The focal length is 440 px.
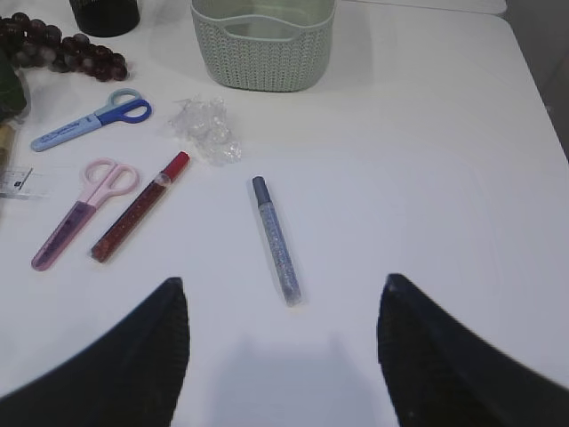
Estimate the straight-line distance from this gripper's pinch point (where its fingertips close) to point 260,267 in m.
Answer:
0.253

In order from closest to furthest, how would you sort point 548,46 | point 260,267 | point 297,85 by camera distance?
1. point 260,267
2. point 297,85
3. point 548,46

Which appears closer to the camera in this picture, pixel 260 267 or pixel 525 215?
pixel 260 267

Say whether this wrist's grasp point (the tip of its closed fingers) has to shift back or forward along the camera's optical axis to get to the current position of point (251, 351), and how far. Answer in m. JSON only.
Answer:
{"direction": "forward", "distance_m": 0.207}

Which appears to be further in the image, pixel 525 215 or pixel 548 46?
pixel 548 46

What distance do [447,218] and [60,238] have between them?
34.5 centimetres

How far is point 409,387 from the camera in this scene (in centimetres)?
9.8

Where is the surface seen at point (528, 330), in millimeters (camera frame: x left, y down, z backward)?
(-192, 106, -349)

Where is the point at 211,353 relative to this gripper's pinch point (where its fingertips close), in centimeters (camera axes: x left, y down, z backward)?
(5.5, 9.1, -20.5)

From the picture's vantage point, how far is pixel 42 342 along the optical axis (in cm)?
32.5

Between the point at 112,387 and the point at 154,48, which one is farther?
the point at 154,48

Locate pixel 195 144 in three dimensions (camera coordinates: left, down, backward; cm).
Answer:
(9.4, -5.4, -45.1)

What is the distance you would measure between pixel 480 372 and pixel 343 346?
0.274 metres

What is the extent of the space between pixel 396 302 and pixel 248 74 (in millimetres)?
415

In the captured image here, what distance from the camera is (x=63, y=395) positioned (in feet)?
0.221

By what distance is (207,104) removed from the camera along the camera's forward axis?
1.595 ft

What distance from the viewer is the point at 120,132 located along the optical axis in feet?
1.498

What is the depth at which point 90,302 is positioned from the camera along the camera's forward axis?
345 millimetres

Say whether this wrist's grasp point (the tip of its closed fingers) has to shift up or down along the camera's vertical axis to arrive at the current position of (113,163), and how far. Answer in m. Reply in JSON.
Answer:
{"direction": "up", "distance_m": 0.058}

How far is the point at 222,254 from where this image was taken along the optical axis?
0.376m

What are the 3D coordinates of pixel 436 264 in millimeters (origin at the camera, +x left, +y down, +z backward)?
(-130, 59, -380)

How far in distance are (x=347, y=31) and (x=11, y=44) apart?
402 mm

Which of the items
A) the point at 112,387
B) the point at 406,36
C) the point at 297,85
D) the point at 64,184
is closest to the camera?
the point at 112,387

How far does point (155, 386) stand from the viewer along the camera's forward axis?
9.1 cm

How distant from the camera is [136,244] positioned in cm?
37.8

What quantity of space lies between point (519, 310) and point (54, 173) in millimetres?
431

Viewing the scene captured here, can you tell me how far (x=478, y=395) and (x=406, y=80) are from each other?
508 millimetres
